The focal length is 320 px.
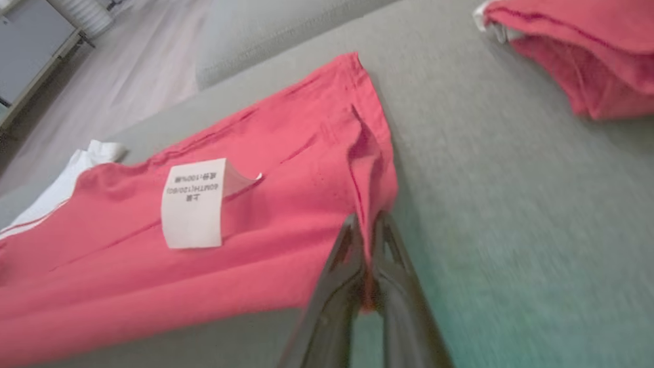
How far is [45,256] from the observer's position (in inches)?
9.99

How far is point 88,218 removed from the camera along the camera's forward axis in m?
0.262

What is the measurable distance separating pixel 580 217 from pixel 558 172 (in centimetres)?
2.5

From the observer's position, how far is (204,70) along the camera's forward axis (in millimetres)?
542

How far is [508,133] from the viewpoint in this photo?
0.166m

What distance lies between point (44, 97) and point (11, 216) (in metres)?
2.670

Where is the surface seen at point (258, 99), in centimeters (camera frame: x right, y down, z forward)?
(-6.0, -7.5, 30.0)

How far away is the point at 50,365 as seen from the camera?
0.221 metres

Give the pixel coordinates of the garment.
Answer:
(258, 215)

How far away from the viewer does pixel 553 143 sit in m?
0.151

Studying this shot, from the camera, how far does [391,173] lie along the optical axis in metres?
0.164

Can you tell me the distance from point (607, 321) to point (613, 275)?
0.019 meters

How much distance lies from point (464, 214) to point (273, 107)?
0.169m

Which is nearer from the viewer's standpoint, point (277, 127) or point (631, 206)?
point (631, 206)

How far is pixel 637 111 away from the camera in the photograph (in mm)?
122

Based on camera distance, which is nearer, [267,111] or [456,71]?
[456,71]

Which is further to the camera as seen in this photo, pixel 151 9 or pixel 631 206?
pixel 151 9

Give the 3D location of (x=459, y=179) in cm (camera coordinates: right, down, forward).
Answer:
(6.9, -0.3, 16.3)
